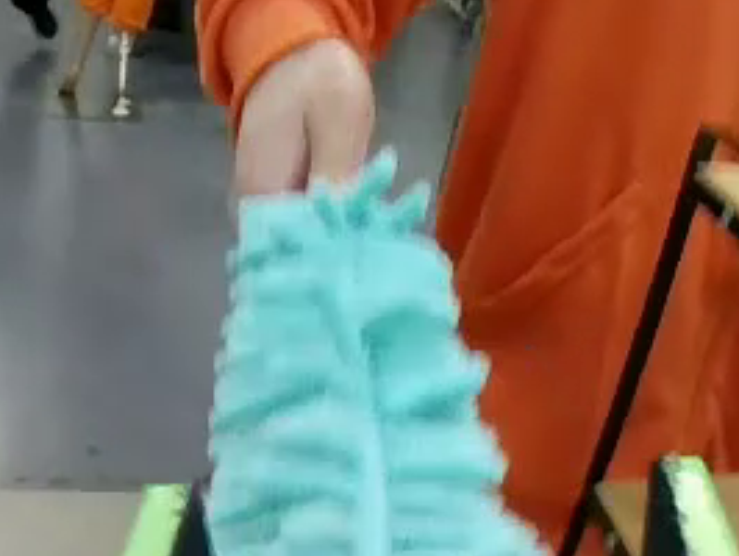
Input: Could you figure out which of the surface at [532, 129] and the surface at [634, 537] is farther away?
Output: the surface at [532, 129]
Input: the surface at [690, 393] vs the surface at [37, 118], which is further away
Output: the surface at [37, 118]
Input: Judging by depth only, is the surface at [156, 321] nearer to the viewer than the surface at [123, 59]? Write 1 for yes and 0 for no.
Output: 1
Input: What depth would a depth sensor at the camera report for the surface at [598, 218]? Report lengths in metres. A rough figure will do.
Output: 0.63 m
Input: how far away is the surface at [690, 393] from the surface at [123, 59]
Report lengths in metres. A rough figure will do.
Output: 3.35 m
Input: how far is the surface at [598, 218] from the surface at [156, 321] in real life
Report lengths in metres. A rough figure will do.
Output: 2.06 m
